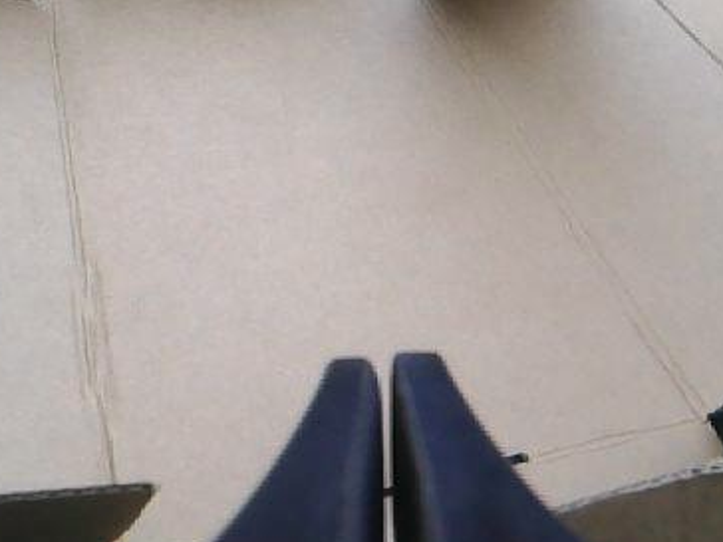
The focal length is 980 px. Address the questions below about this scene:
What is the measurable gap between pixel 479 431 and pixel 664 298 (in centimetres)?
27.3

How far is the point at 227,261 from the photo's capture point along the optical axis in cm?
35.1

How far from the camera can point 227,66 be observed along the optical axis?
0.43 metres

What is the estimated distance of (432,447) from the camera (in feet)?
0.31

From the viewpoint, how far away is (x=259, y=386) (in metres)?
0.32

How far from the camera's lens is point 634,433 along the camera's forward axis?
314mm

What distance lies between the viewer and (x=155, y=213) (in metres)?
0.36

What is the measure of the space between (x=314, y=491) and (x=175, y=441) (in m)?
0.22

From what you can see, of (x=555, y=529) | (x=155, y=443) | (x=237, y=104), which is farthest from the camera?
(x=237, y=104)

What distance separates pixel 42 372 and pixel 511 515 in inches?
10.05

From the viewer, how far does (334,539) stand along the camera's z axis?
0.265ft

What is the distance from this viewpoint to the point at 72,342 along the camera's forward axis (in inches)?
12.66

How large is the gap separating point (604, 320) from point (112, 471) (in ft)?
0.56

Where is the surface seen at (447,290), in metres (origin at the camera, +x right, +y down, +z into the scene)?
(0.031, 0.007, 0.348)

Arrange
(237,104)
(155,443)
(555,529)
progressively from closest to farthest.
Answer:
(555,529)
(155,443)
(237,104)

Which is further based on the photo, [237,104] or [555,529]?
[237,104]

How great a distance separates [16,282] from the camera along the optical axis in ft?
1.10

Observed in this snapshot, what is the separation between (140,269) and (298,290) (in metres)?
0.06

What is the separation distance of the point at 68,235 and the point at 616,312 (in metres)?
0.20

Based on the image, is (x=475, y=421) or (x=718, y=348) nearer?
(x=475, y=421)

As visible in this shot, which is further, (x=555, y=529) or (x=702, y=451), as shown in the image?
(x=702, y=451)

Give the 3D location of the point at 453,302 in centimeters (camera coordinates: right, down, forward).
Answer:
(3.2, 1.1, 34.5)

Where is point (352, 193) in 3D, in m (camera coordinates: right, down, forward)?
(-0.003, -0.030, 0.379)
